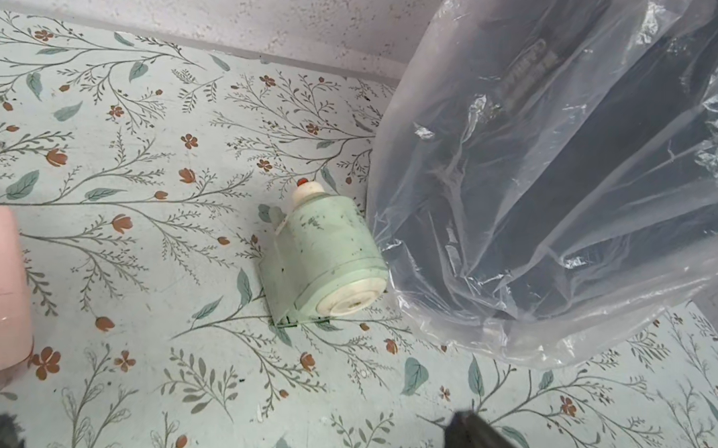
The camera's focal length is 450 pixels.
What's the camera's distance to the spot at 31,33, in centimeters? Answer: 34.4 cm.
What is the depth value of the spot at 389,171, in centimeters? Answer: 33.5 cm.
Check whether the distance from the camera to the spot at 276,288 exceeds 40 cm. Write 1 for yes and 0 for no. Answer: 0
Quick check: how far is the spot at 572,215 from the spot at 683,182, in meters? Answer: 0.051 m.
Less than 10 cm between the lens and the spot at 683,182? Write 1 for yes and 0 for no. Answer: 0
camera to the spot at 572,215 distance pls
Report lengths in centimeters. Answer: 30.8 cm.
